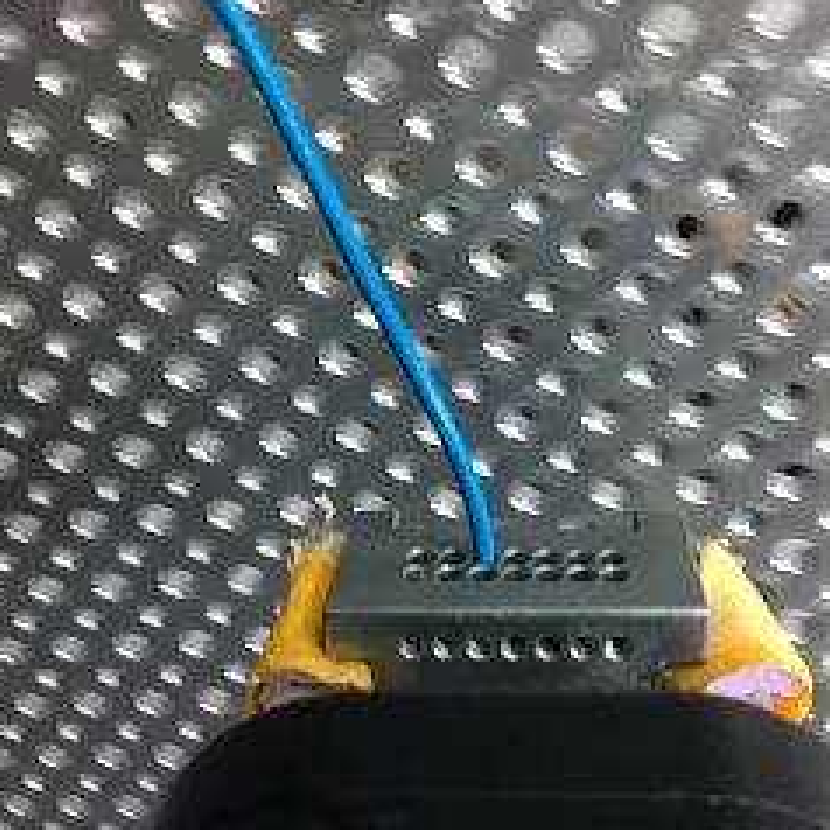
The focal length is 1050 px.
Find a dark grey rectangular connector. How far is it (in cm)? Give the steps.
Position in the image: (572, 618)
Edge pixels: (330, 602), (702, 602)
Apparent size = 702 - 330 = 372 px
Physical size ~ 4.0 cm
Depth = focal length * physical size / apparent size = 1050 * 4.0 / 372 = 11.3 cm
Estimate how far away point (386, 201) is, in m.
0.23
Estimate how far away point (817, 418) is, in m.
0.23
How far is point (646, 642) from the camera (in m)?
0.11
